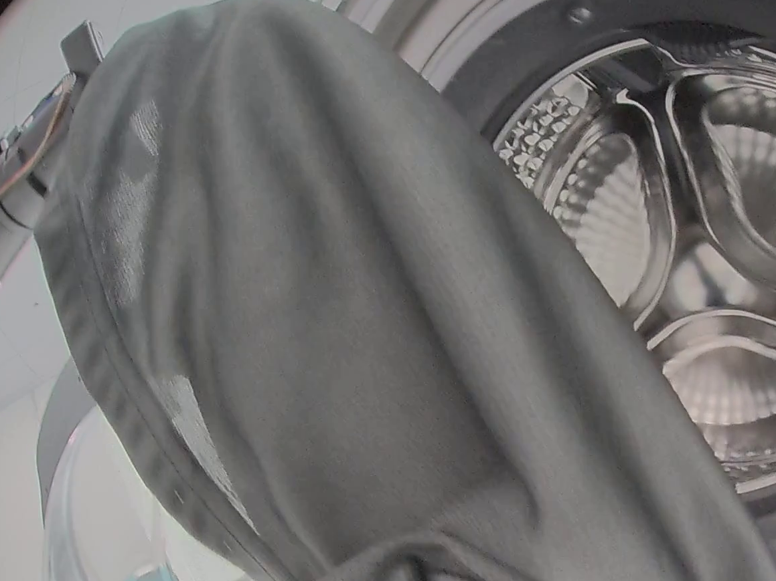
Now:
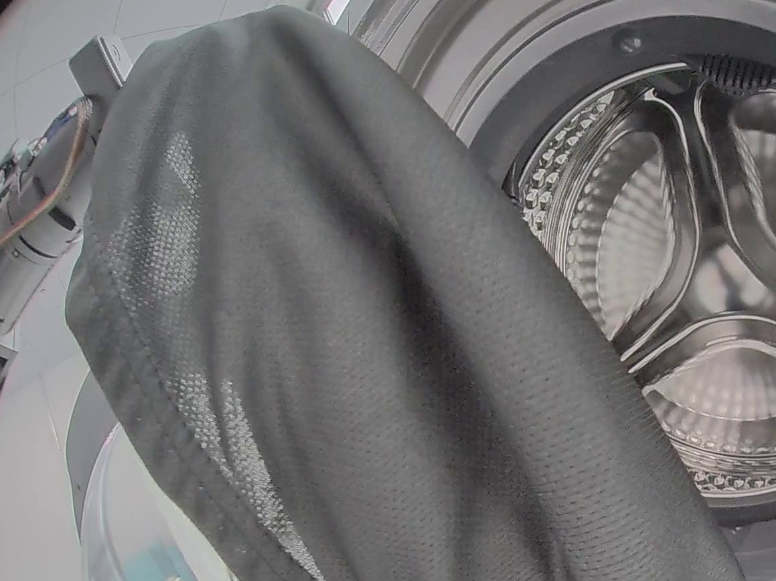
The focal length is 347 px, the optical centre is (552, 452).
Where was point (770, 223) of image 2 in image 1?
[750, 219]
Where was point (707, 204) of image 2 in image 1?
[684, 207]
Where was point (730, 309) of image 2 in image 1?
[711, 306]
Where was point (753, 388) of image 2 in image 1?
[739, 393]
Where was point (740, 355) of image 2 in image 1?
[724, 357]
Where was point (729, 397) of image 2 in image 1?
[715, 403]
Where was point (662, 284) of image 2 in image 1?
[639, 287]
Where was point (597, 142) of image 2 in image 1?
[571, 147]
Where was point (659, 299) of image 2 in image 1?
[636, 302]
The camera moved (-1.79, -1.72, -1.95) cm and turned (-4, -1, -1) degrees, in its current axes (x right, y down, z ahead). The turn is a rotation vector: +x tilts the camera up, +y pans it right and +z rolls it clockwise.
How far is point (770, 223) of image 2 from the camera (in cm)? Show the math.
Same point in image 1: (750, 219)
Lens distortion: too large to triangulate
Depth by eye ≈ 29.9 cm
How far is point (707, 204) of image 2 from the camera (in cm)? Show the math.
Same point in image 1: (684, 207)
Lens distortion: too large to triangulate
Depth by eye ≈ 32.2 cm
